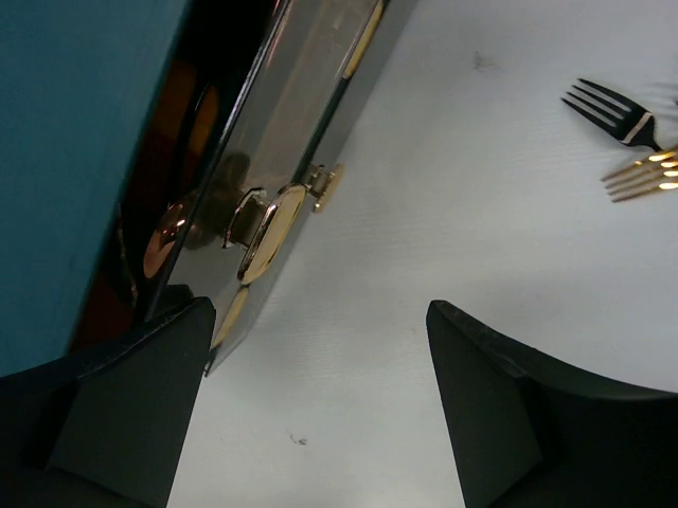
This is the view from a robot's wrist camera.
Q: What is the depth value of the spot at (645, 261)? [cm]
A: 29.9
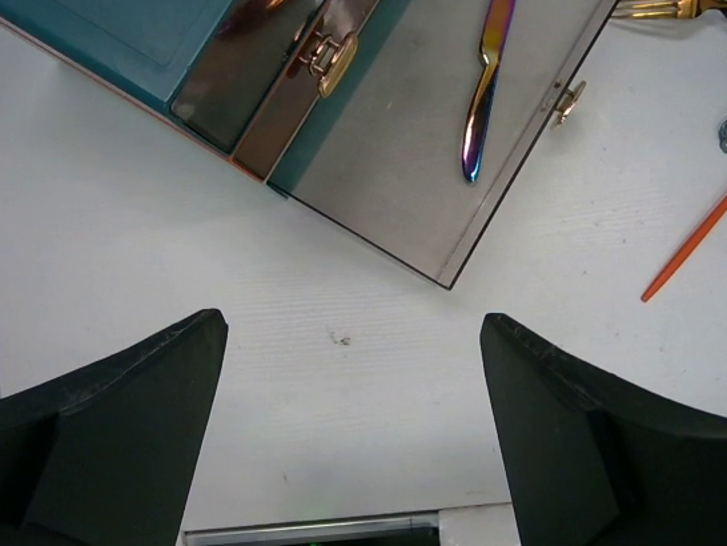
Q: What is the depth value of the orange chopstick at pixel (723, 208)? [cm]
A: 39.7
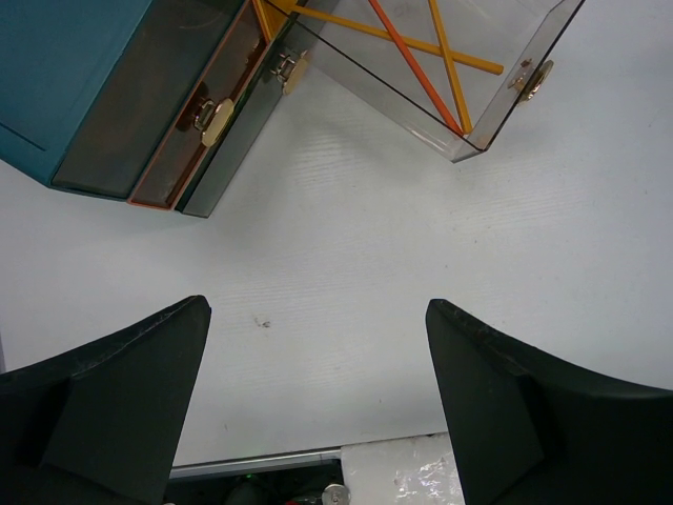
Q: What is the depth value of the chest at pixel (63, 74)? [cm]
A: 19.3
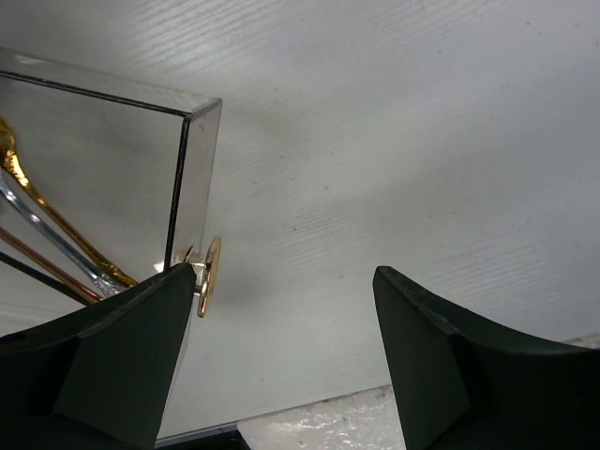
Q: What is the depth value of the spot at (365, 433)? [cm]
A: 35.5
